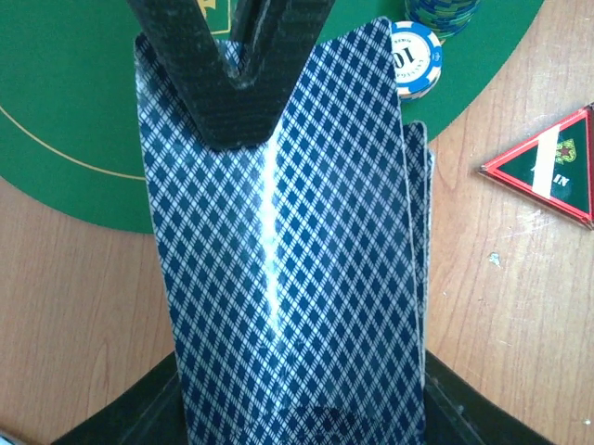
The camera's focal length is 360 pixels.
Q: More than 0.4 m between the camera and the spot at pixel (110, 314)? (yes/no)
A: no
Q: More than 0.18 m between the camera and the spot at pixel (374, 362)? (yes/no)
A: no
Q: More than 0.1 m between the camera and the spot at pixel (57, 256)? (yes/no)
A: yes
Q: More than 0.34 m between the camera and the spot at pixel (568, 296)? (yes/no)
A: no
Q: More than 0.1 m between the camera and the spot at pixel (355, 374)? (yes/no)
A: no
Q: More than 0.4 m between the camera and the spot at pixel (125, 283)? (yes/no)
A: no
